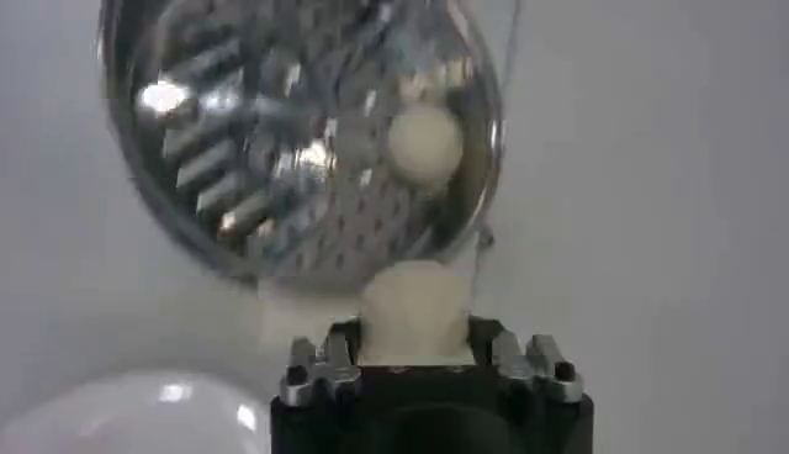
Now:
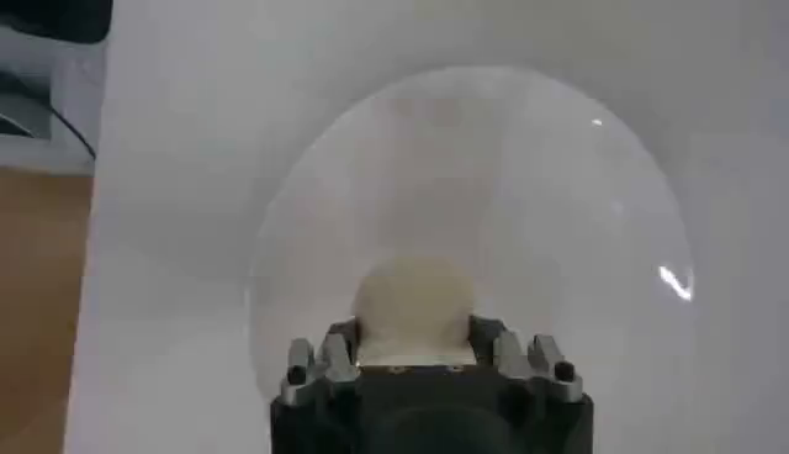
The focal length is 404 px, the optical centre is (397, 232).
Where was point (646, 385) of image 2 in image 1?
out of view
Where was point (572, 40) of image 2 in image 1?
[246, 331]
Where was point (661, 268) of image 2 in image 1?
out of view
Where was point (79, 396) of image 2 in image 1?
out of view
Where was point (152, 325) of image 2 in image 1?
out of view
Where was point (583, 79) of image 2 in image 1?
[251, 358]
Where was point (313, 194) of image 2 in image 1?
out of view
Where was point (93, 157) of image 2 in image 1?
out of view
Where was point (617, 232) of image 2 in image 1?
out of view
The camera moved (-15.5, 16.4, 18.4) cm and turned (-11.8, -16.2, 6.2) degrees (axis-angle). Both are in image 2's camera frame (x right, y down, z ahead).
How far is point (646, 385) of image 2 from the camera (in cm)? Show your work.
In image 1: out of view, so can't triangulate
Depth by eye ≈ 30.1 cm
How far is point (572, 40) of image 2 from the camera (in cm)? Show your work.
In image 1: (246, 331)
Lens distortion: small
Without the rotation = (246, 331) rotated by (11.8, 16.2, -6.2) degrees = (375, 251)
Shift in y = 251 - 40 = 211 px
Pixels from centre = 251 - 232 = 19 px
Depth = (focal length · move down - pixels from centre · move ahead) / shift = (404 · 16.4 - 19 · 18.4) / 211 = (6625.6 - 349.6) / 211 = 6276 / 211 = 29.7 cm
